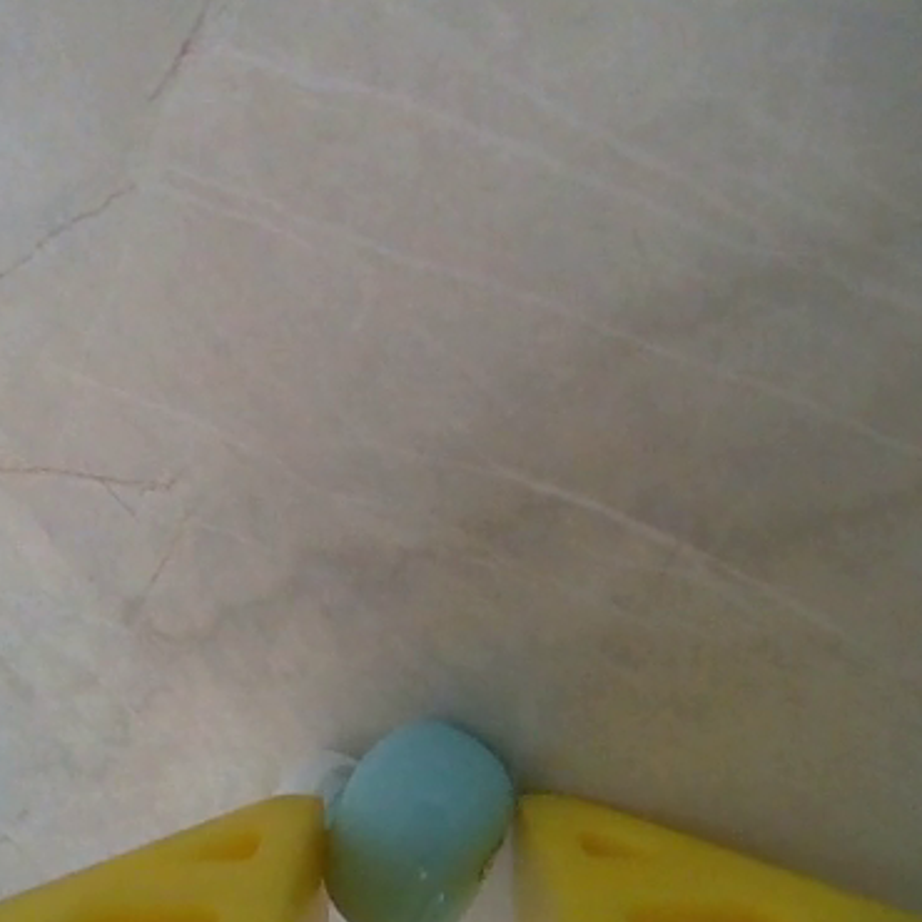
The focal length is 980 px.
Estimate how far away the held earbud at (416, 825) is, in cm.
8.4
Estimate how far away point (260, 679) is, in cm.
10.1
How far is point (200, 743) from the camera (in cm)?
11.1
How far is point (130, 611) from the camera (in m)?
0.11
